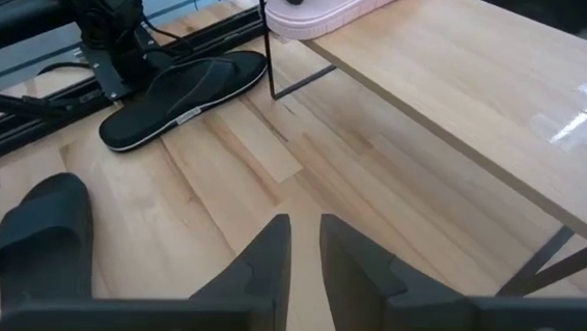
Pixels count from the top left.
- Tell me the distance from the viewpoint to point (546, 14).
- 197.4 centimeters
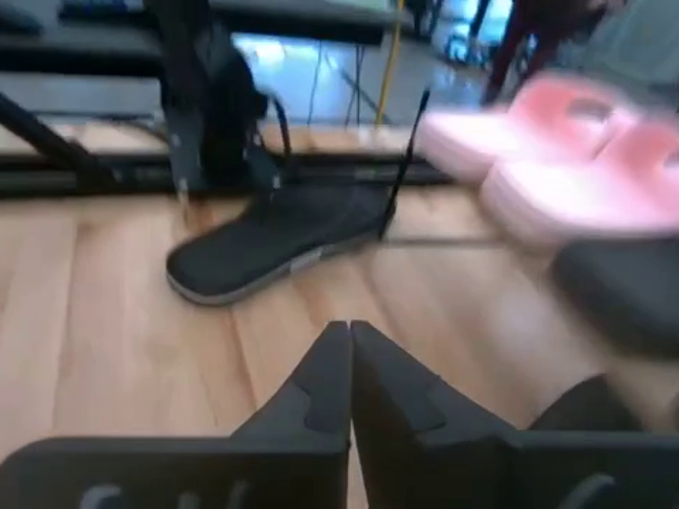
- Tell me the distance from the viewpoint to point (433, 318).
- 45.2 centimeters
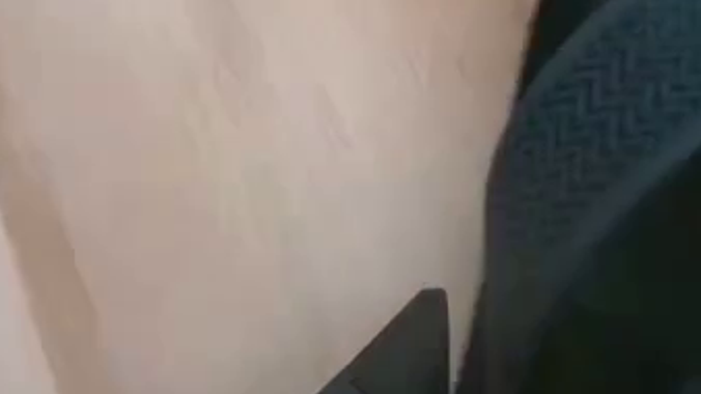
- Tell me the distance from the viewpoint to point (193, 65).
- 16.9 centimeters
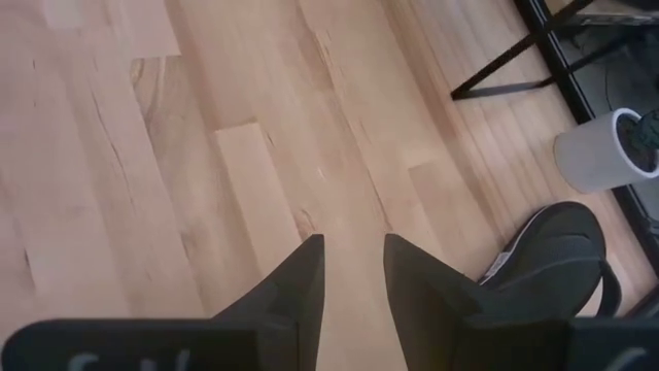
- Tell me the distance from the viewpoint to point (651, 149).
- 40.1 centimeters
